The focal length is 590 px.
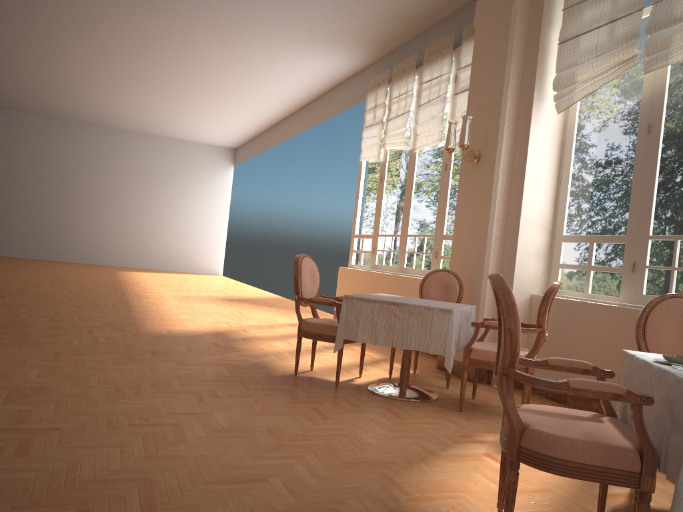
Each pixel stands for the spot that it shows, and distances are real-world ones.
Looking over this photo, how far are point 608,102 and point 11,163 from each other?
638 inches

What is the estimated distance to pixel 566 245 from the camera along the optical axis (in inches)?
191

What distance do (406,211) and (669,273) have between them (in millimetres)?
3841

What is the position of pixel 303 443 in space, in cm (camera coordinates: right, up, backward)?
(-19, -89, -291)

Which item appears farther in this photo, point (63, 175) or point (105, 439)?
point (63, 175)

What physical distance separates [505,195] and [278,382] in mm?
2467

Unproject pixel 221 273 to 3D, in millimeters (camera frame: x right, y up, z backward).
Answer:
(-3774, -307, -18539)

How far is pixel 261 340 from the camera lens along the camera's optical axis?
6.10m

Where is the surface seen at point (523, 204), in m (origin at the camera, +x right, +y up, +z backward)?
(1.50, 0.49, -4.88)

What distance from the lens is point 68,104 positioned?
47.9 ft

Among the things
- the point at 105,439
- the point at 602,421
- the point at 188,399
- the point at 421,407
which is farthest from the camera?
the point at 421,407

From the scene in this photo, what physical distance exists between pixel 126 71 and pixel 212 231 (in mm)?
7700

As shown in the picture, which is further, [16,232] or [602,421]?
[16,232]

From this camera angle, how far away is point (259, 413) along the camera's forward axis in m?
3.35

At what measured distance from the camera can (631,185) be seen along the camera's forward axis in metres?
4.32

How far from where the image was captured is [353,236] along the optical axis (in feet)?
29.4

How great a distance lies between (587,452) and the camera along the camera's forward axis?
1.86 metres

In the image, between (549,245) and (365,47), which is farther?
(365,47)

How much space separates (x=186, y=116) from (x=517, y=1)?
36.1 feet

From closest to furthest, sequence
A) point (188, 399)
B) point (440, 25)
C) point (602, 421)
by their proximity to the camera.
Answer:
point (602, 421)
point (188, 399)
point (440, 25)

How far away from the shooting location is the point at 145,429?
9.41 feet

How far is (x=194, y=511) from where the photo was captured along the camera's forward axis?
6.71ft

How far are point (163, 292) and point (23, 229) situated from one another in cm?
836
